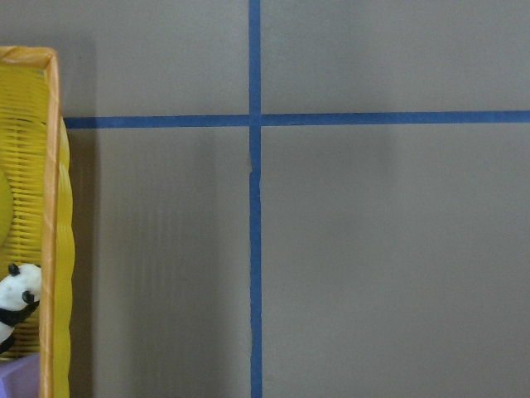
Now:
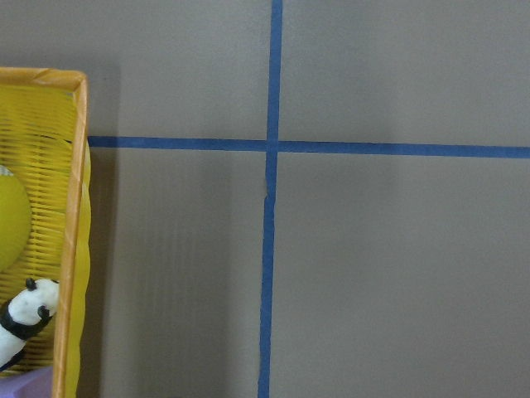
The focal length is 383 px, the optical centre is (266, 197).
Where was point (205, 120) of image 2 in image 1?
[185, 96]
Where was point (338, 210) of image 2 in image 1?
[325, 183]
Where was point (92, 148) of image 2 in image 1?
[70, 130]
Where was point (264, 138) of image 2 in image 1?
[246, 112]
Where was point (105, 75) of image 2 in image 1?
[80, 54]
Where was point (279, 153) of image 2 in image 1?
[263, 128]
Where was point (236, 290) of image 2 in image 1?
[224, 268]
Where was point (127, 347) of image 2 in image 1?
[117, 330]
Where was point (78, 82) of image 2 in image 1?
[48, 59]
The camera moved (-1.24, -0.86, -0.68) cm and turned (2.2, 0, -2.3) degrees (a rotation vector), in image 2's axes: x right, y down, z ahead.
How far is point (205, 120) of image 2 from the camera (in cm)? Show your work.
Match in image 1: (185, 96)
Lens distortion: small
Corrected for the turn = (185, 96) rotated by (-2.2, 0, 2.3) degrees = (190, 108)
Parallax in x = 190 - 205 = -15 px
Pixels from centre = 190 - 266 = -76 px
Depth = (focal length × move right - pixels from centre × move ahead) / parallax = (383 × (-1.24) - (-76) × (-0.68)) / (-15) = (-474.92 - 51.68) / (-15) = -526.6 / (-15) = 35.1 cm
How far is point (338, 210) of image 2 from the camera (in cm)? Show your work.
Match in image 1: (325, 183)
Lens distortion: small
Corrected for the turn = (325, 183) rotated by (-2.2, 0, 2.3) degrees = (325, 200)
Parallax in x = 325 - 338 = -13 px
Pixels from centre = 325 - 266 = 59 px
Depth = (focal length × move right - pixels from centre × move ahead) / parallax = (383 × (-1.24) - 59 × (-0.68)) / (-13) = (-474.92 - (-40.12)) / (-13) = -434.8 / (-13) = 33.4 cm
